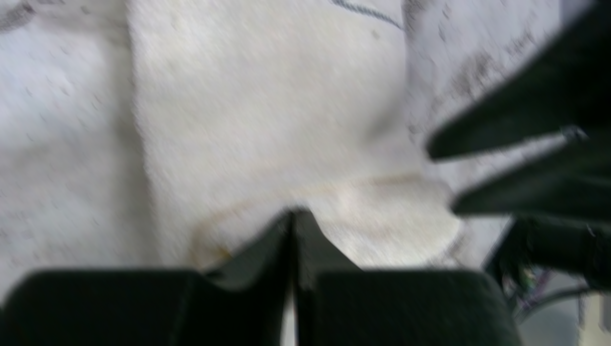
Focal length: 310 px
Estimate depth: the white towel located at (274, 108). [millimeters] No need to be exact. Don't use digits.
one hundred thirty-nine millimetres
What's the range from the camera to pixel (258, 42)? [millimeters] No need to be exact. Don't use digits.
one hundred thirty-one millimetres
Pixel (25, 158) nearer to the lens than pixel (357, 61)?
yes
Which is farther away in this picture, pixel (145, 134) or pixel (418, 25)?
pixel (418, 25)
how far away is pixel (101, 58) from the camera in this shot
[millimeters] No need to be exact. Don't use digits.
one hundred six millimetres
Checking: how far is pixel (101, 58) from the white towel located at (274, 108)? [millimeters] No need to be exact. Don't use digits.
sixty-five millimetres
